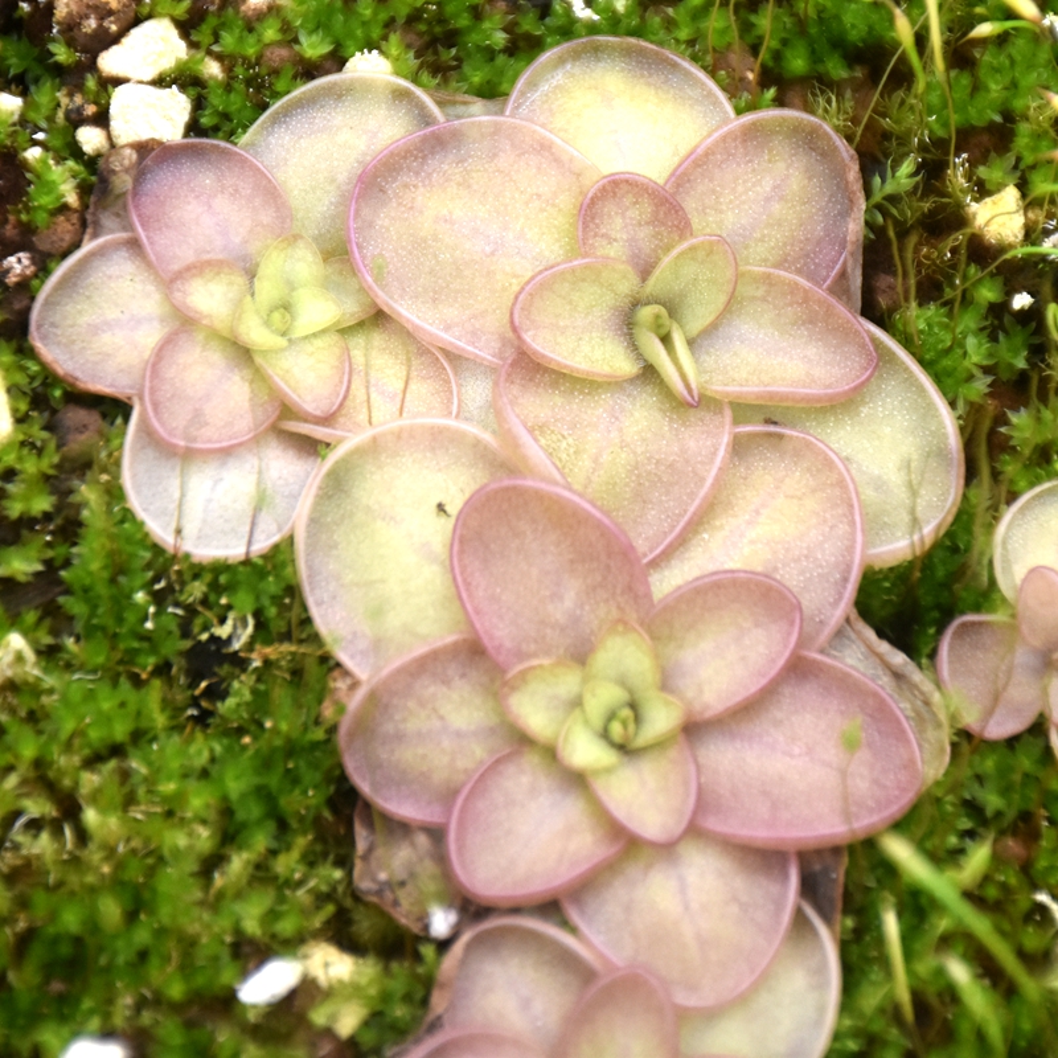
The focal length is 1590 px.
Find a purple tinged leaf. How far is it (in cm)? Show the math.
Pixel: (466, 226)
Edges: (389, 311), (548, 134)
Size in the image = sqrt((548 - 389)^2 + (311 - 134)^2) = 238 px
Real size ≈ 1.8 cm
Depth = focal length * real size / size in the image = 1590 * 1.8 / 238 = 12.0 cm
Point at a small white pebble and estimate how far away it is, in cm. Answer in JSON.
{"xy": [270, 981], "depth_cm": 10.6}
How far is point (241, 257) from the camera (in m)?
0.12
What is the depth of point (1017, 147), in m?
0.13
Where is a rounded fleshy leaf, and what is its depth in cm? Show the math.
Pixel: (388, 538)
Edges: (345, 665), (430, 419)
Size in the image = sqrt((430 - 345)^2 + (665 - 419)^2) = 260 px
Real size ≈ 1.9 cm
Depth = focal length * real size / size in the image = 1590 * 1.9 / 260 = 11.6 cm
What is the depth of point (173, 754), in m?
0.11
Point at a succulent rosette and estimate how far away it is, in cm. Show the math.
Pixel: (241, 316)
Edges: (165, 542), (324, 78)
Size in the image = sqrt((324 - 165)^2 + (542 - 78)^2) = 490 px
Real size ≈ 3.7 cm
Depth = focal length * real size / size in the image = 1590 * 3.7 / 490 = 12.0 cm
